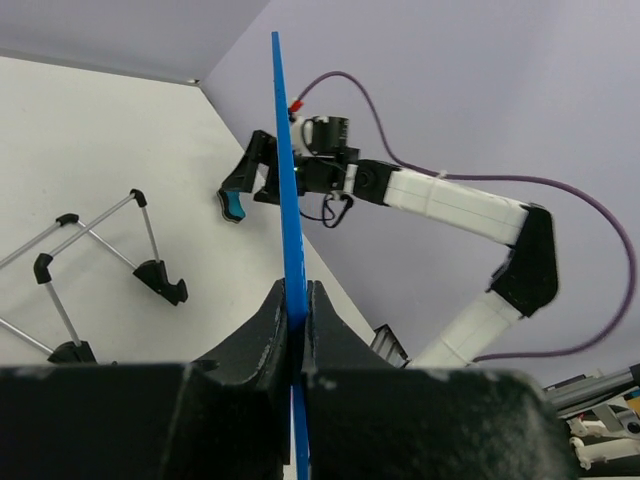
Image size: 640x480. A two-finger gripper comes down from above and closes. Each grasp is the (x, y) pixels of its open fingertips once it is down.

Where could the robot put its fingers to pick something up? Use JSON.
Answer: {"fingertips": [[147, 291], [169, 269]]}

